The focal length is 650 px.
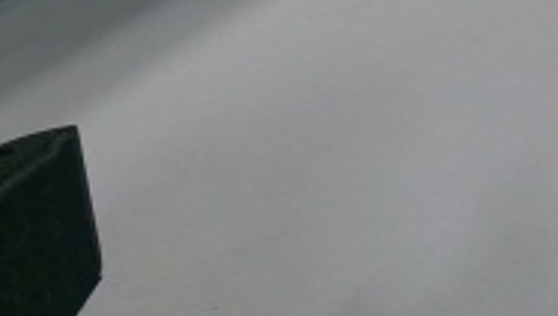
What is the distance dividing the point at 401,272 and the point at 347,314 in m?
0.017

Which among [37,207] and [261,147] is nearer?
[37,207]

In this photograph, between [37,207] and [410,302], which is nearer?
[37,207]

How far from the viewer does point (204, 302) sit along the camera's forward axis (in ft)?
0.511

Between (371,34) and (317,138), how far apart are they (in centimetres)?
4.3

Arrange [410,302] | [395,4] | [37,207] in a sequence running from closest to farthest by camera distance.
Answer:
[37,207], [410,302], [395,4]

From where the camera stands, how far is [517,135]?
17.2cm

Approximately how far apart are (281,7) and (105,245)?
9.4 cm

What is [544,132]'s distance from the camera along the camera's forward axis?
0.562ft

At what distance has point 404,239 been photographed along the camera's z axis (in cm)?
15.8

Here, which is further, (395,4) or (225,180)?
(395,4)

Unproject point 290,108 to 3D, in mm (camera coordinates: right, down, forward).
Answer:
(4, -14, 186)

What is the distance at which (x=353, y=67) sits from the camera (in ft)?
0.631

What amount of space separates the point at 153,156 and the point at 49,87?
0.044 metres

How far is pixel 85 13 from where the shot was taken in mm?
219

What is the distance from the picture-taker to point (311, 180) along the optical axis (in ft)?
0.562

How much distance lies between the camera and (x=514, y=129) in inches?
6.81

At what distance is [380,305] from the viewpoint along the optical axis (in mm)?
149

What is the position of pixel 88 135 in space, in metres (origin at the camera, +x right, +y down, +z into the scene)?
(-0.053, -0.006, 0.189)

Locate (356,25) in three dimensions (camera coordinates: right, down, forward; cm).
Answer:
(2.5, -4.2, 20.3)

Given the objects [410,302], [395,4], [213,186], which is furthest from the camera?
[395,4]

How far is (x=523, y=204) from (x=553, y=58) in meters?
0.053
